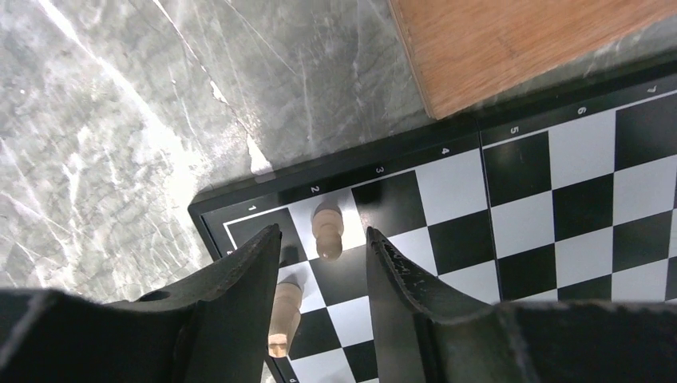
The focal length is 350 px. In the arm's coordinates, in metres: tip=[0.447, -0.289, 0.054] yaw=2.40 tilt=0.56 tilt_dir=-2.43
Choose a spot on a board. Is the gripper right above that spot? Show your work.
Board: pixel (518, 195)
Where the gripper would land: (322, 224)
Offset right in the image ≈ 0.098 m
Offset up in the image ≈ 0.010 m
Image right, in the arm's axes = (cos(yaw), sin(yaw)) = (cos(2.40), sin(2.40)) = (-0.737, 0.675)
Image up, in the arm's axes = (-sin(yaw), cos(yaw)) = (-0.675, -0.737)
Move = offset right × image right + offset up × image up = 0.098 × (-0.737, 0.675) + 0.010 × (-0.675, -0.737) = (-0.079, 0.059) m
Target = tip + move = (0.447, -0.289) + (-0.079, 0.059) = (0.368, -0.230) m
Distance to move = √((-0.079)² + 0.059²) = 0.099 m
Lined up (within 0.02 m)? 0.099 ≥ 0.02, so no
